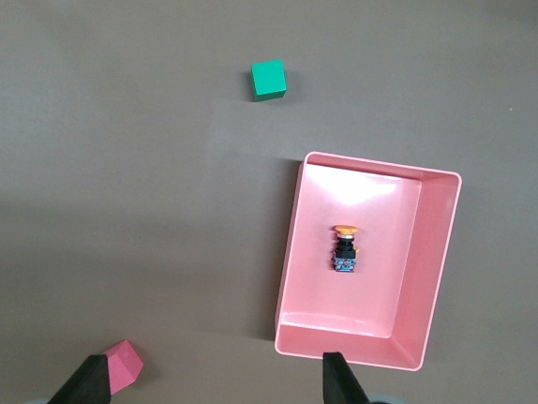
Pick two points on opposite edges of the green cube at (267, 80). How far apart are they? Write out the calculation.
Physical span ~ 5.3 cm
Endpoints: (252, 83), (285, 77)
Apparent span = sqrt((285 - 252)**2 + (83 - 77)**2) = 34 px
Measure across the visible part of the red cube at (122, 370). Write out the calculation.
Physical span ~ 7.2 cm
Endpoints: (110, 349), (130, 384)
Apparent span = sqrt((130 - 110)**2 + (384 - 349)**2) = 40 px
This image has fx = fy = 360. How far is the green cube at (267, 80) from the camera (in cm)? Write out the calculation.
Depth = focal length * physical span / apparent span = 360 * 5.3 / 34 = 56.1 cm
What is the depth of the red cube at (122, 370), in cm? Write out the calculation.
Depth = focal length * physical span / apparent span = 360 * 7.2 / 40 = 64.8 cm
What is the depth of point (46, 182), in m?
0.64
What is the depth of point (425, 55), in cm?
61.2
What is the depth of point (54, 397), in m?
0.12
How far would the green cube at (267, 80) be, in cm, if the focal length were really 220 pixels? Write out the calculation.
Depth = focal length * physical span / apparent span = 220 * 5.3 / 34 = 34.3 cm
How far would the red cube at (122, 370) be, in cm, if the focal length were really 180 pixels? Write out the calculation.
Depth = focal length * physical span / apparent span = 180 * 7.2 / 40 = 32.4 cm
